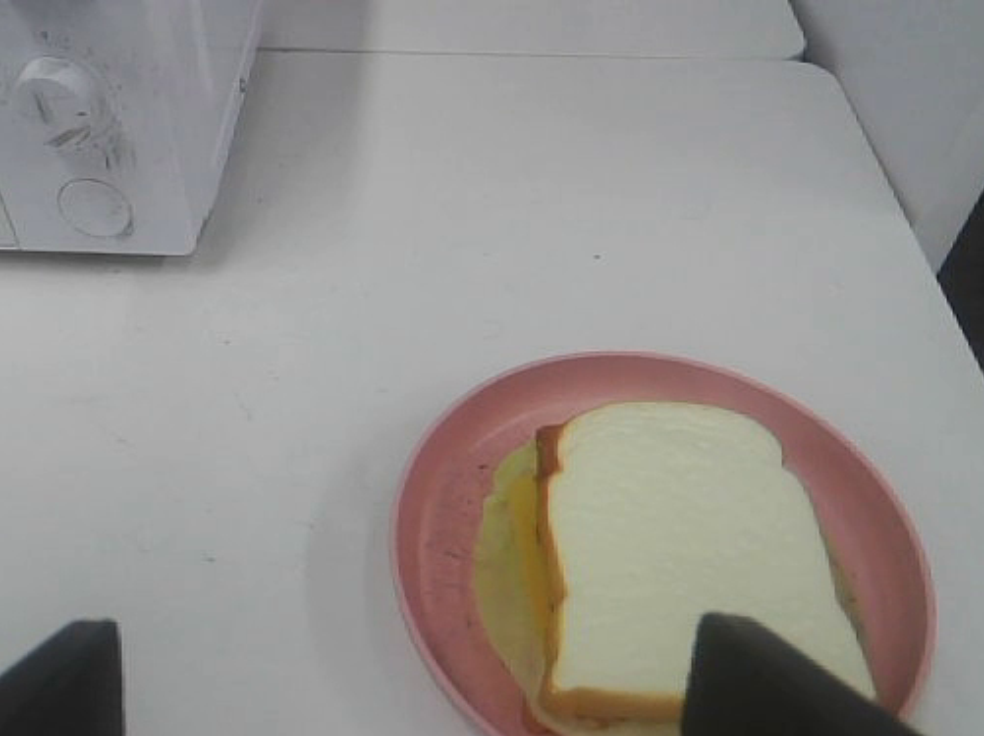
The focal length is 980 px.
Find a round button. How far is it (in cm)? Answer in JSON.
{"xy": [97, 207], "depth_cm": 49.7}
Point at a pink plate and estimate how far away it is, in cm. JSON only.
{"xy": [446, 485], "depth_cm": 42.9}
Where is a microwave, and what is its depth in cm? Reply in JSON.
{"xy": [32, 126], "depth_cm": 44.5}
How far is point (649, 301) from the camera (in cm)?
52.2
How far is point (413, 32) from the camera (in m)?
0.704
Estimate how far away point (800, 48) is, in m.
0.693
